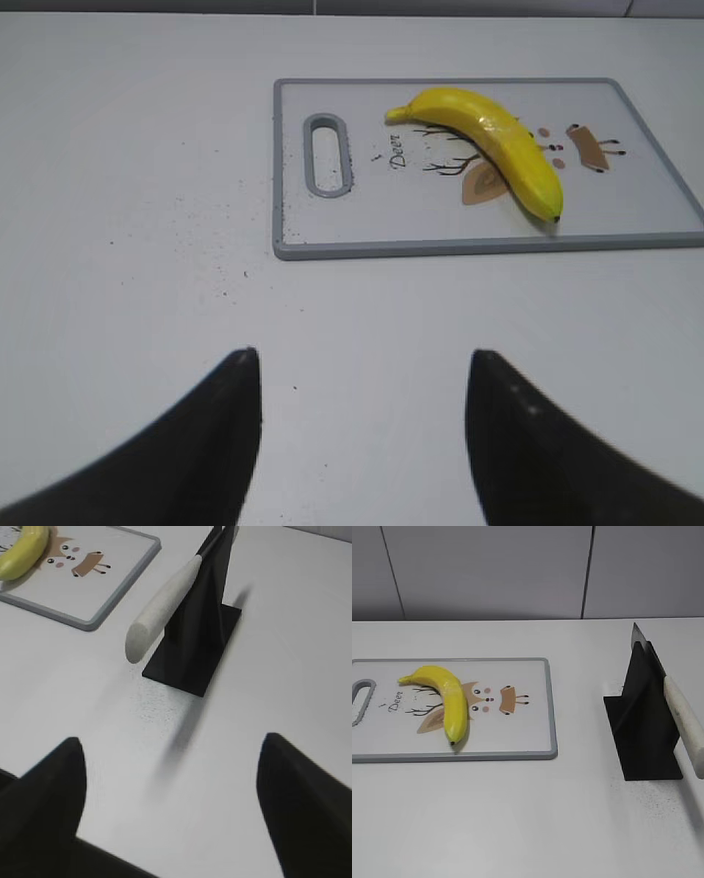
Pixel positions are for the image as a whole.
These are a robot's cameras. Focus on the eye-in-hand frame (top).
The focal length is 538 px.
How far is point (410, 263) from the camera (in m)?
0.413
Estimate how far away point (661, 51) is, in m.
0.606
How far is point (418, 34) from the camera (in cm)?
61.7
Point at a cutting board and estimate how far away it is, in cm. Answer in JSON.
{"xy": [485, 235], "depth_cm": 42.7}
